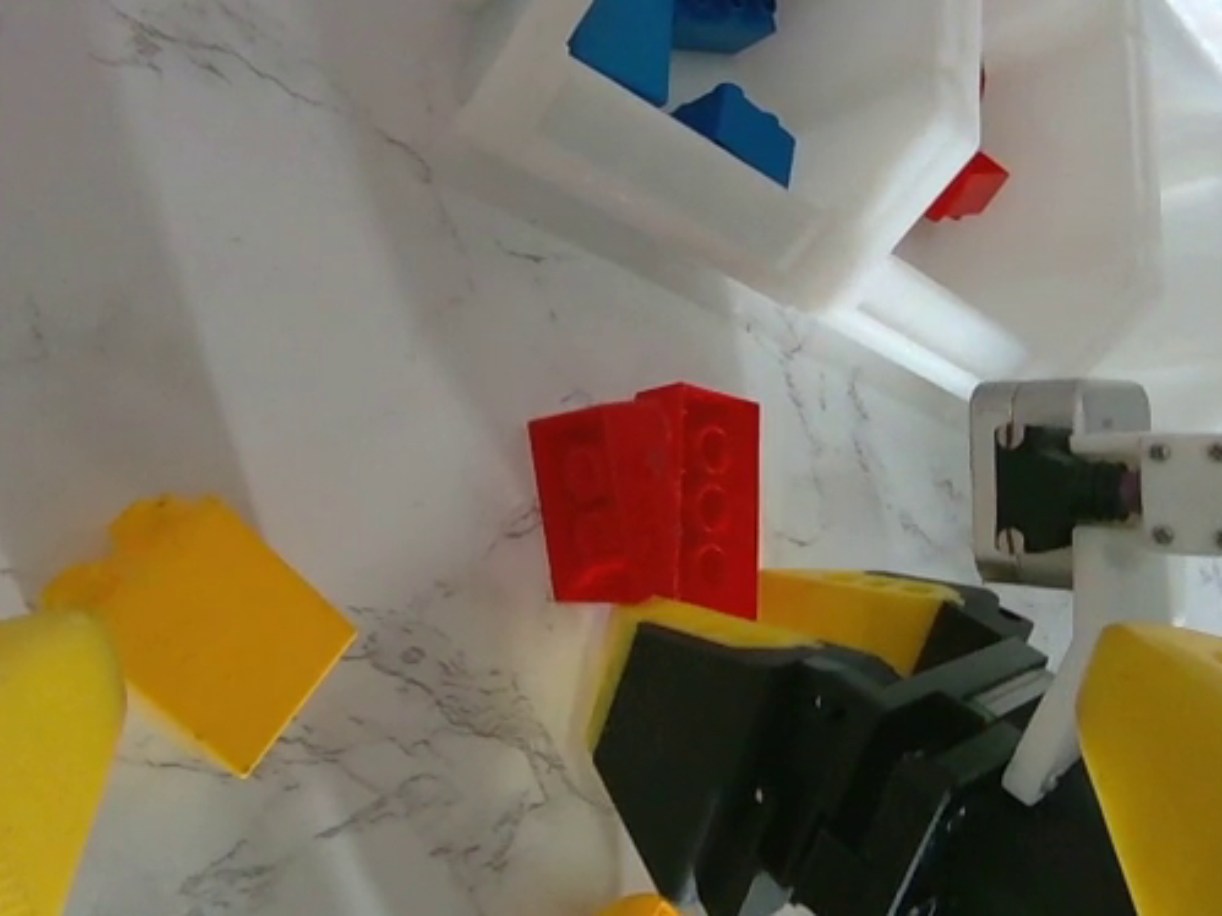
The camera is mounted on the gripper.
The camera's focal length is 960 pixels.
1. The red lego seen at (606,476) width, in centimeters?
Best guess: 3.6 cm.
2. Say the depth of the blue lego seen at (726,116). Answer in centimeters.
It's about 27.1 cm away.
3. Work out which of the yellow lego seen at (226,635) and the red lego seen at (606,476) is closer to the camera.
It looks like the yellow lego is nearer.
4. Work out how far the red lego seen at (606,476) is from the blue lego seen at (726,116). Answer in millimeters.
Straight line: 110 mm.
